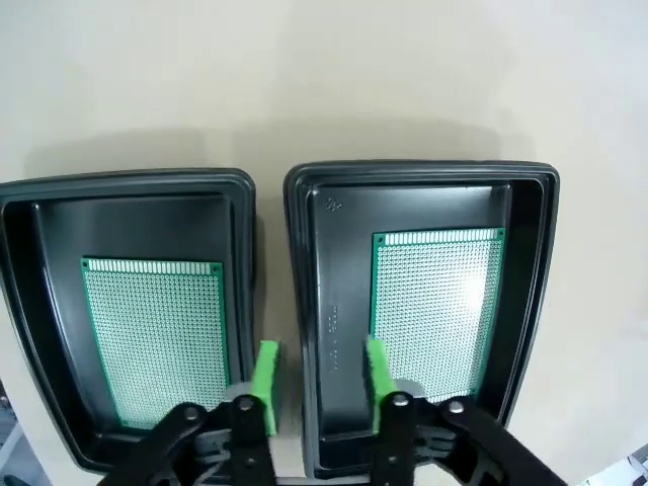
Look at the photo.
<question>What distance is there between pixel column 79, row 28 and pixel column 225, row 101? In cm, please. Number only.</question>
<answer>9.3</answer>
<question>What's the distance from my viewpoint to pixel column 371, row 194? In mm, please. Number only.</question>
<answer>174</answer>
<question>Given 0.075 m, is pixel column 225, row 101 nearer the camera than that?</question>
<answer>no</answer>
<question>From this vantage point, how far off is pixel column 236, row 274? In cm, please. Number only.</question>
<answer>15.8</answer>
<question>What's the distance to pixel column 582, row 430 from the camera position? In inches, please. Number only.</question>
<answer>11.5</answer>
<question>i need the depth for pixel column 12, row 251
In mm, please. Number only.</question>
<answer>135</answer>
